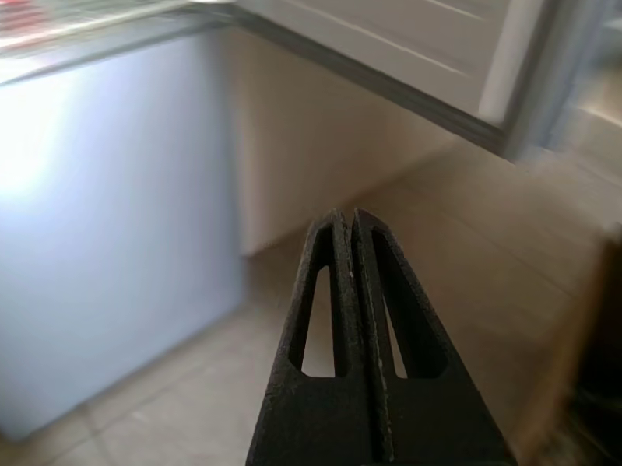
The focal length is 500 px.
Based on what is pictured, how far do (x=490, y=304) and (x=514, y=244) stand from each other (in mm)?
254

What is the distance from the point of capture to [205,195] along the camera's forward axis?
969mm

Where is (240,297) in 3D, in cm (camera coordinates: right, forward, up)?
(-17.0, 121.7, -15.3)

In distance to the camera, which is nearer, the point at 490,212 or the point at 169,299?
the point at 169,299

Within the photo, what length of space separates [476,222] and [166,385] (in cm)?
101.3

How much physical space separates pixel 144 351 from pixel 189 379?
13.5 cm

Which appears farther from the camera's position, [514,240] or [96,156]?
[514,240]

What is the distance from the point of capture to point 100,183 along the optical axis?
0.811 meters

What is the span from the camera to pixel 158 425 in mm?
1094

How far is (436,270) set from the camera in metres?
1.435

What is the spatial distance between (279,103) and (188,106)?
267 mm

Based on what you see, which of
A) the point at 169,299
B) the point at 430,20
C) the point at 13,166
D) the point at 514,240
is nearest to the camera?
the point at 430,20

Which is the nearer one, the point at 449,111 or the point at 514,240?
the point at 449,111

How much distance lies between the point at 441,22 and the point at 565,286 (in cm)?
114.4

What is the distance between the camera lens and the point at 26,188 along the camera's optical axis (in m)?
0.738

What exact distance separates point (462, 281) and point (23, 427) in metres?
1.108

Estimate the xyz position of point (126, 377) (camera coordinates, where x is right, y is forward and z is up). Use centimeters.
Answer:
(-42.8, 116.6, -33.5)

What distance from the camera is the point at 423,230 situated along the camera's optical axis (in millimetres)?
1535

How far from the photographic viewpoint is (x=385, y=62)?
0.563 meters

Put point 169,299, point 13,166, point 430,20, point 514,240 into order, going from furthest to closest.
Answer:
point 514,240
point 169,299
point 13,166
point 430,20

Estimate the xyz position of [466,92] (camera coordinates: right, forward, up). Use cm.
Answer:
(15.3, 50.1, 13.9)

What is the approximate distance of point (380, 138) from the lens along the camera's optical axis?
4.429 ft

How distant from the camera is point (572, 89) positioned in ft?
1.414
